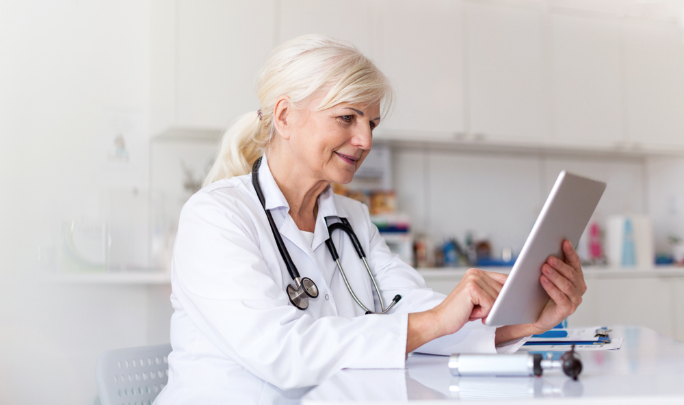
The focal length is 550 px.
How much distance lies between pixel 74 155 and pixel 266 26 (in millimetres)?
1115

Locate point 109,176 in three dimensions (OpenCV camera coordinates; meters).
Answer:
(-1.14, -0.13, 2.68)

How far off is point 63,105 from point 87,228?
560 mm

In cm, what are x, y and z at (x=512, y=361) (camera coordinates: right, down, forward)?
(25, 24, 81)

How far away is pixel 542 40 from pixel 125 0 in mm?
2371

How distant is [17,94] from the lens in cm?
222

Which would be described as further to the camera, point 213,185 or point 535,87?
point 535,87

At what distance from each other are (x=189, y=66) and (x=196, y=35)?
16 centimetres

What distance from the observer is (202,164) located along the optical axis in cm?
293

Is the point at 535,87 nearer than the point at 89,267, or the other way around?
the point at 89,267

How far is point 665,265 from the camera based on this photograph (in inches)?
140

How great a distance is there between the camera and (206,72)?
2668 mm

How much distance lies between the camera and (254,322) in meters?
0.92

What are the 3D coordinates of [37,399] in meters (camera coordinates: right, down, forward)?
(-1.24, 0.80, 2.22)

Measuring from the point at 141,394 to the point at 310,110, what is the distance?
29.1 inches

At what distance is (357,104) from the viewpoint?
4.13 feet

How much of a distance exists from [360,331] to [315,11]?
2.30m

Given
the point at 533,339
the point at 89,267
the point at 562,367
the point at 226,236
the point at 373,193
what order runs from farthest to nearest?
the point at 373,193
the point at 89,267
the point at 533,339
the point at 226,236
the point at 562,367

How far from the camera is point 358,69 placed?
1.26m

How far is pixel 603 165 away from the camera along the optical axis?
12.6ft

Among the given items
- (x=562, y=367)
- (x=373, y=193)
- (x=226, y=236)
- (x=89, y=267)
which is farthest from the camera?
(x=373, y=193)

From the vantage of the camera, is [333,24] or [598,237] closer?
[333,24]

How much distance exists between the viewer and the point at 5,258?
2109 mm
